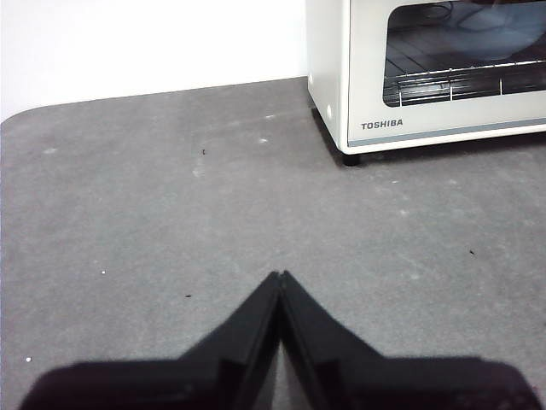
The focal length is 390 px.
Query: Depth to the surface at 498,112, please. In meters, please. A rough figure will do.
Result: 0.38 metres from the camera.
Query: What's the as-the-crow-flies distance from the surface at 504,80 to the surface at 327,231? In meters, please. A rough figure will do.
Result: Close to 0.22 metres.
Query: Work out how far the surface at 198,174 is from the surface at 256,342. In meters, please. A rough figure will do.
Result: Best guess: 0.37 metres.
Query: Is the surface at 504,80 further away from the camera than the surface at 256,342? Answer yes or no.
Result: yes
Query: Which has more distance from the camera: the surface at 171,121 or the surface at 198,174?
Result: I'd go with the surface at 171,121.
Query: What distance separates the surface at 327,231 from the camera? In meters, please. A rough figure will do.
Result: It's 0.33 metres away.
Query: Would you say the surface at 351,32 lies more than 0.5 metres from where the camera is? Answer yes or no.
Result: no
